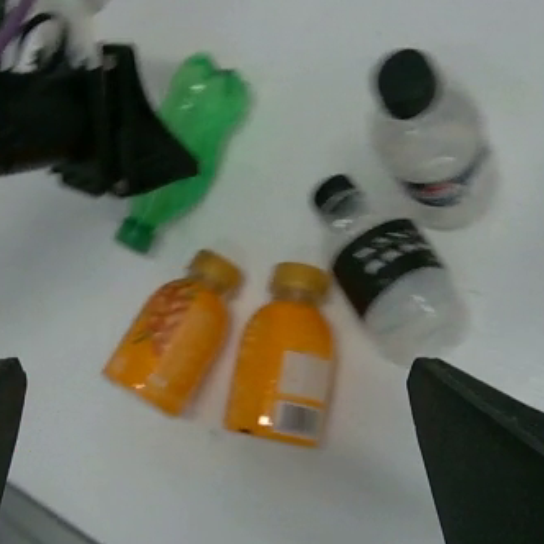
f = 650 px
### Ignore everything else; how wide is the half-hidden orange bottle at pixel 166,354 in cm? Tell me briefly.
Just about 6.3 centimeters.

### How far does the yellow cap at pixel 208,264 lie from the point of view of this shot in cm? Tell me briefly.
Estimated at 46.5 centimeters.

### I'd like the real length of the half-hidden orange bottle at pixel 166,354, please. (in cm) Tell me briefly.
Somewhere around 11.3 centimeters.

